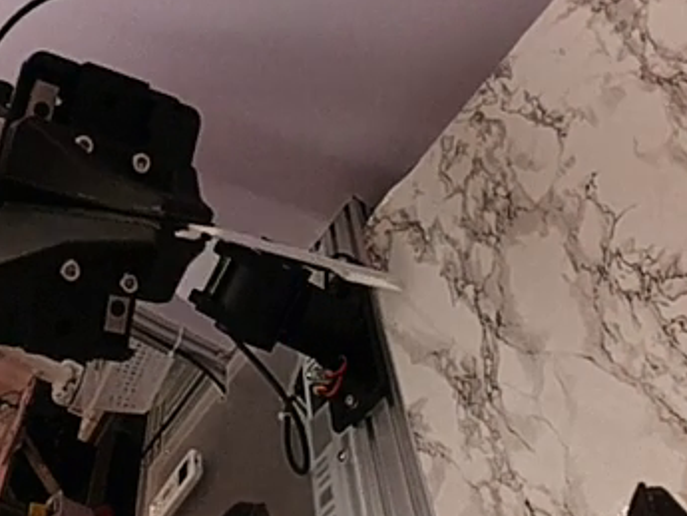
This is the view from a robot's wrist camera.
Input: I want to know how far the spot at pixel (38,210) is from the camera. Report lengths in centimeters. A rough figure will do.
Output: Approx. 19 centimeters.
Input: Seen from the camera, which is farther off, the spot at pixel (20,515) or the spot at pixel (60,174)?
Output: The spot at pixel (20,515).
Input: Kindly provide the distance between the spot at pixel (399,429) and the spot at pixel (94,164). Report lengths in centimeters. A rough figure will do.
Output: Approx. 39 centimeters.
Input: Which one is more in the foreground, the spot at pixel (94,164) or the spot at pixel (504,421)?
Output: The spot at pixel (94,164).
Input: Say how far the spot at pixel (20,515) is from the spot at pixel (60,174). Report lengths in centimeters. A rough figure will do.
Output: Approx. 343 centimeters.
